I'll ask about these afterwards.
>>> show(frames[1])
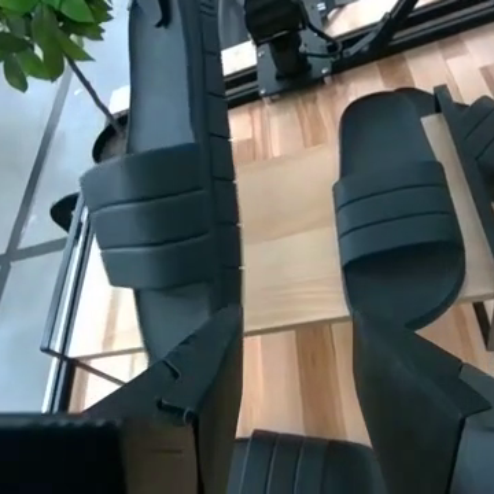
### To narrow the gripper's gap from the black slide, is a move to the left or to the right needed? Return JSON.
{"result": "right"}

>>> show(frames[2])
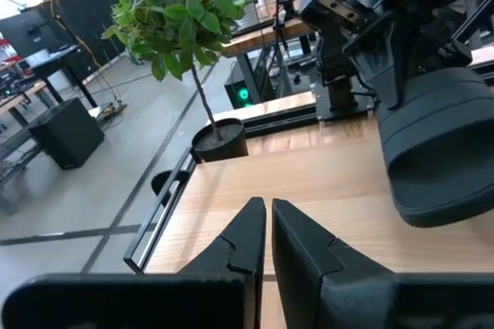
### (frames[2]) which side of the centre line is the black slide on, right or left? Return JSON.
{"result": "right"}

